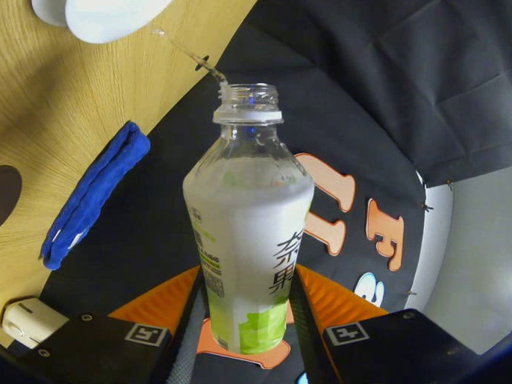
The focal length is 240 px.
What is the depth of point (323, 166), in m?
0.735
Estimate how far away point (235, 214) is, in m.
0.083
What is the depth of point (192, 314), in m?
0.087
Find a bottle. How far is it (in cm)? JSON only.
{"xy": [248, 182], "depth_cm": 8.7}
